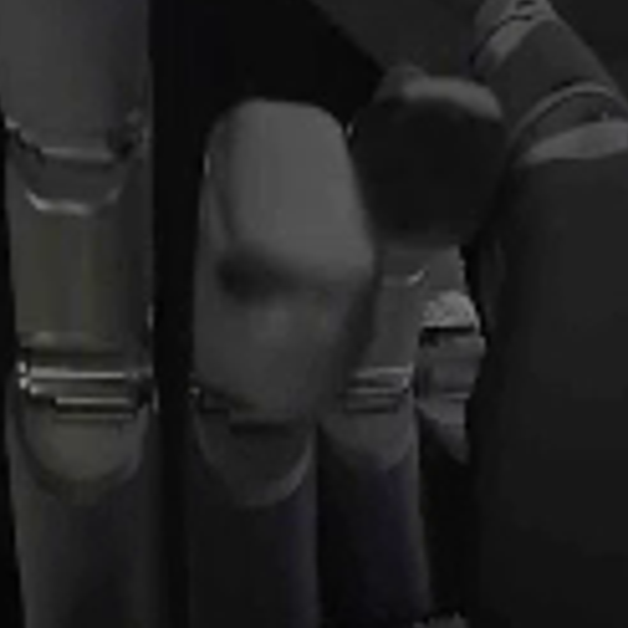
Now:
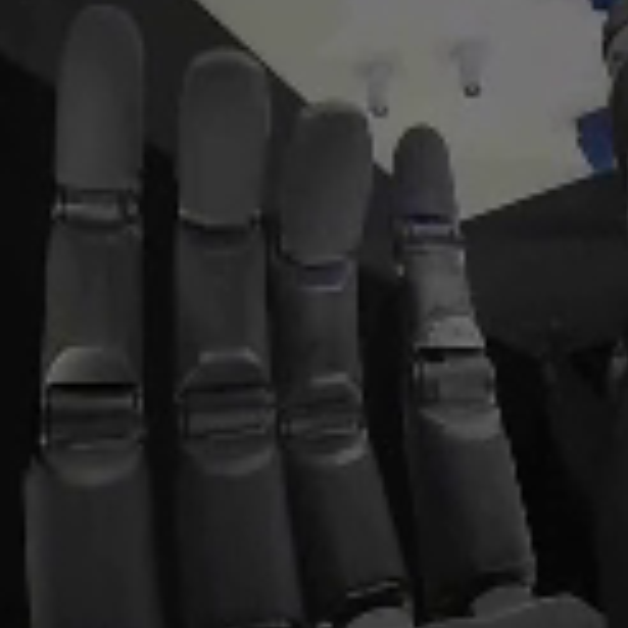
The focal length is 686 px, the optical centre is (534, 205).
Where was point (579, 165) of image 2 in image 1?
out of view
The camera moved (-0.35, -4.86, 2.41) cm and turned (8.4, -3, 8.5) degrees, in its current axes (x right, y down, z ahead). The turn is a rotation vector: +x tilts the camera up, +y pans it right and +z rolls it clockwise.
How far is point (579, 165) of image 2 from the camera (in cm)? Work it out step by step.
In image 1: out of view, so can't triangulate
Depth ≈ 40.1 cm
